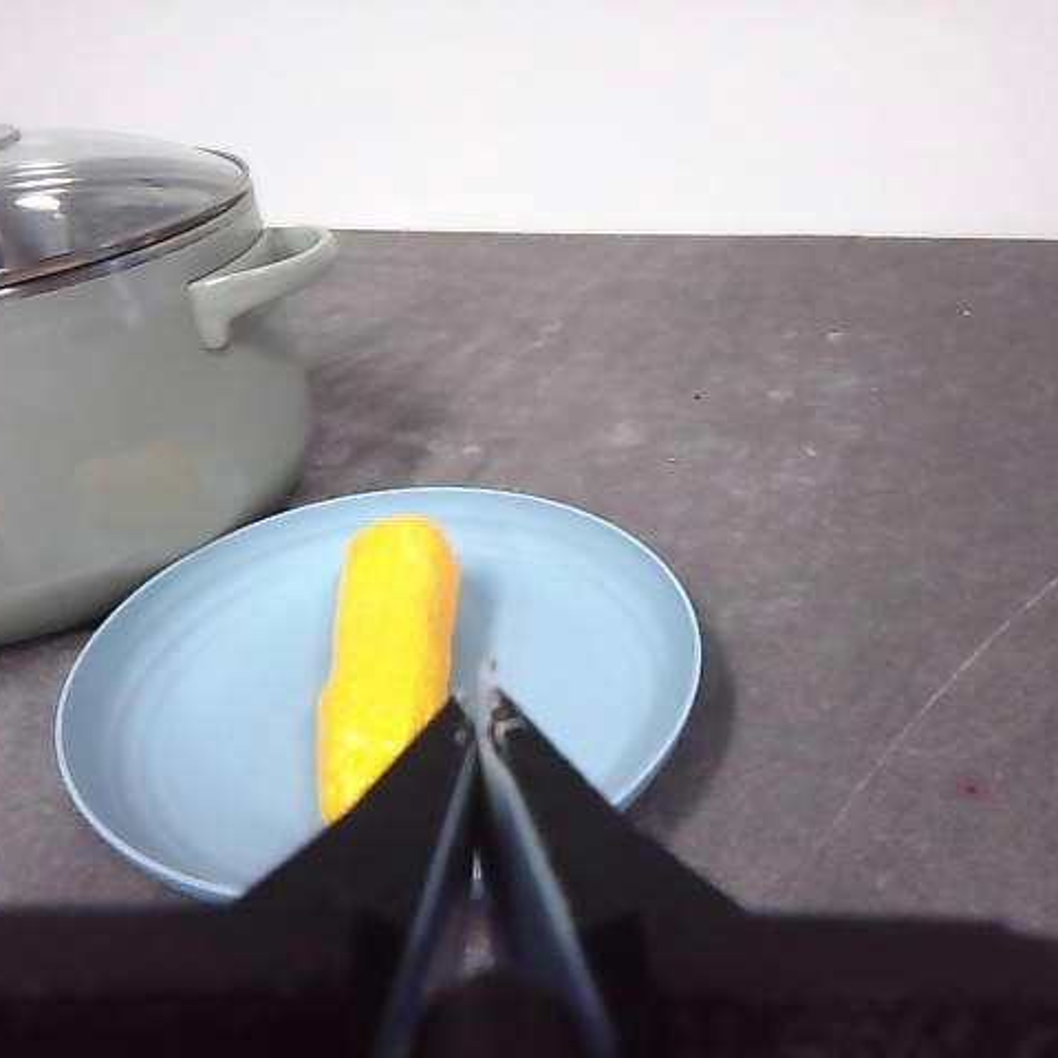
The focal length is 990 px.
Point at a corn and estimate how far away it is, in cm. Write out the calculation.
Location: (386, 657)
Opposite edges: (328, 661), (448, 683)
Apparent span = √((448 - 328)² + (683 - 661)²) = 122 px
True span ≈ 3.8 cm
Distance from the camera = focal length · true span / apparent span = 990 · 3.8 / 122 = 30.8 cm
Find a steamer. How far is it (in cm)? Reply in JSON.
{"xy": [47, 422], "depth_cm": 32.6}
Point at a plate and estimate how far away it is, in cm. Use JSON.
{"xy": [596, 607], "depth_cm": 35.7}
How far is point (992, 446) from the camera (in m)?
0.44
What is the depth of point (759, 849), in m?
0.27
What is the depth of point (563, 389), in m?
0.54
